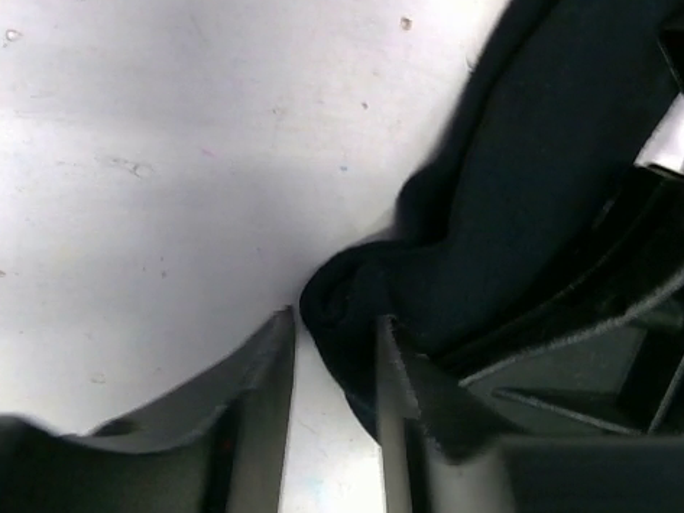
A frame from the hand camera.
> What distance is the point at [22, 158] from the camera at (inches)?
About 4.5 inches.
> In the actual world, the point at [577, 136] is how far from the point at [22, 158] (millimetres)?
I'd say 160 millimetres.
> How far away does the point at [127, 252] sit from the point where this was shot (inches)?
About 5.2 inches from the camera.
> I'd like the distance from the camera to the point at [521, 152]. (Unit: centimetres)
The depth is 17.6 centimetres.
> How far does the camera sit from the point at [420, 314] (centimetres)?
17.9 centimetres from the camera.
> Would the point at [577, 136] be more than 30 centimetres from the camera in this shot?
no
